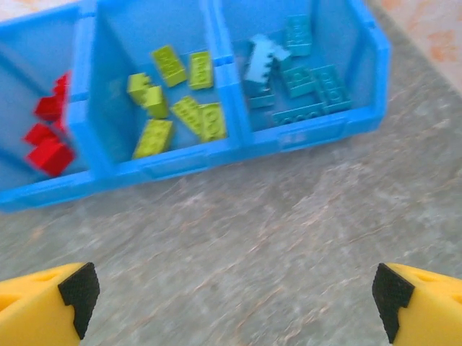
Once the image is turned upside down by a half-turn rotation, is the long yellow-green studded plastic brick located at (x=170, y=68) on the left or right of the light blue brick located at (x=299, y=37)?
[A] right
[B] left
[A] right
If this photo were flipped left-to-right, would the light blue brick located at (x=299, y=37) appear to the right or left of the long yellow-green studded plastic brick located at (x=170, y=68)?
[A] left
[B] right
[A] left
